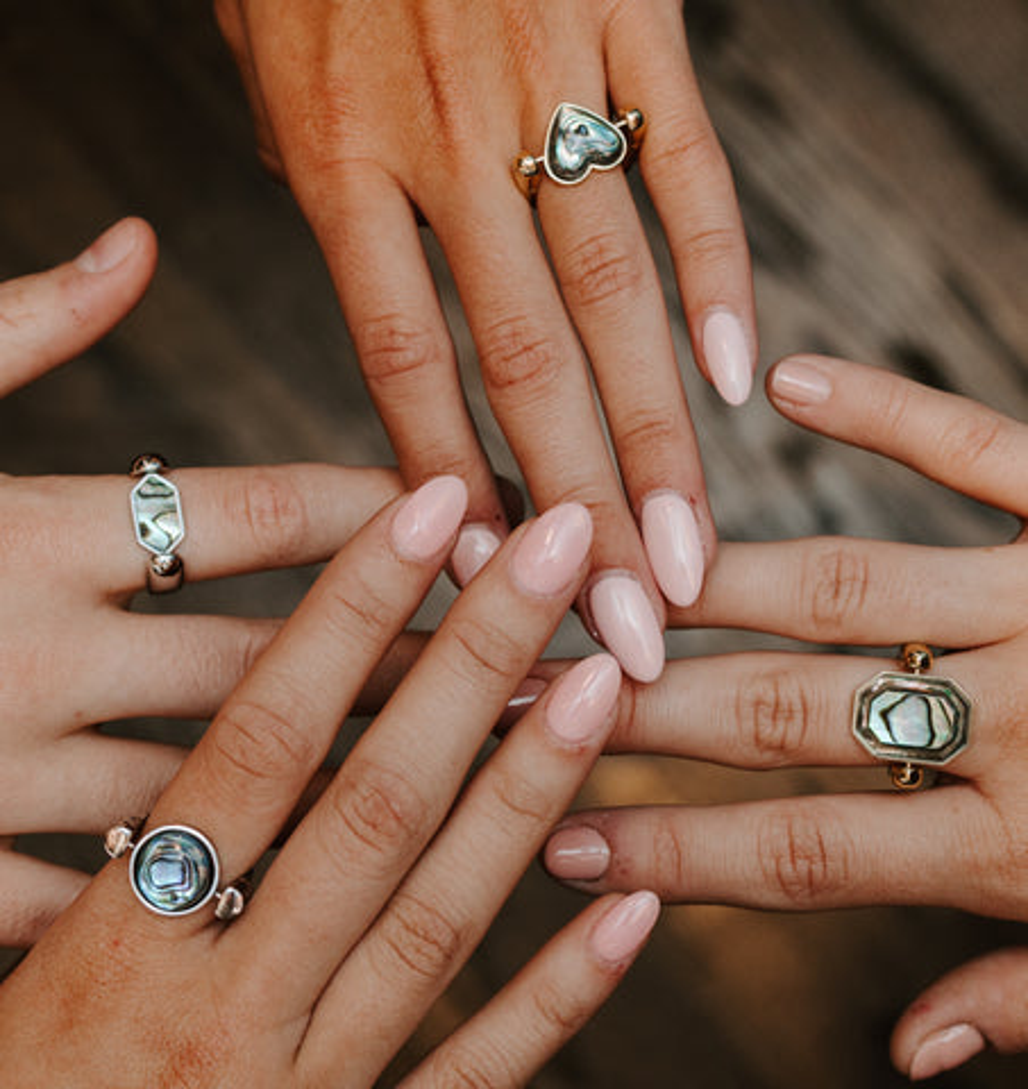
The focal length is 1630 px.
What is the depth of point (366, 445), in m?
0.32
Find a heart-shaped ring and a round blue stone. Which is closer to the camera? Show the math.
Heart-shaped ring: pixel (579, 146), depth ≈ 25.2 cm
Round blue stone: pixel (173, 870), depth ≈ 22.8 cm
Depths: 22.8 < 25.2
Answer: round blue stone
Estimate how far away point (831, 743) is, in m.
0.26
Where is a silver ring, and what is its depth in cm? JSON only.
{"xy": [157, 522], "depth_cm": 25.5}
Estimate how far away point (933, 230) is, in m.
0.32
